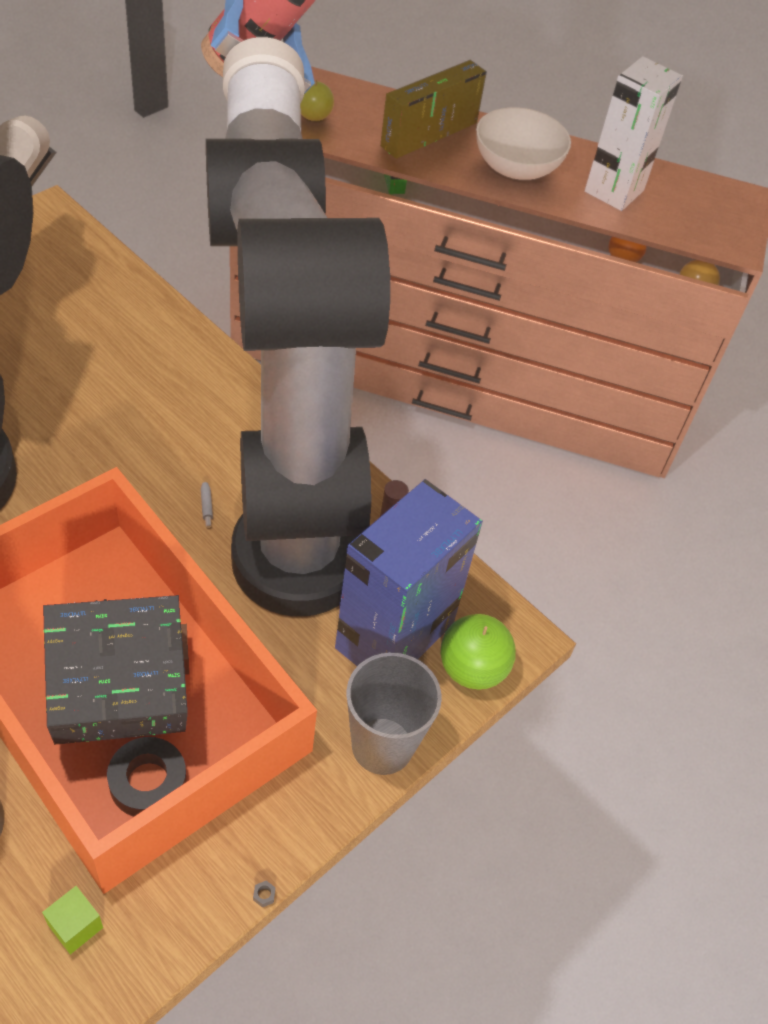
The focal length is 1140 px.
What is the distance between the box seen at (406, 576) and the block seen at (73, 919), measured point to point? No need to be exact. 35 centimeters.
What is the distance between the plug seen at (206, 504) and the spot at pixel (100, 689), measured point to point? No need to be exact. 27 centimeters.
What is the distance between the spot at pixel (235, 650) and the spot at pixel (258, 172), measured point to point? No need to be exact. 41 centimeters.
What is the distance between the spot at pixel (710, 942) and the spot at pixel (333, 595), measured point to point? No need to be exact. 97 centimeters.
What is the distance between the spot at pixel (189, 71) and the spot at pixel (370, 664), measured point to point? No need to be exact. 229 centimeters.
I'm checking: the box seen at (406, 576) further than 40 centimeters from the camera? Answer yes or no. Yes.
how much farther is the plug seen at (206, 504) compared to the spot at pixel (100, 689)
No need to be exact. 23 centimeters.
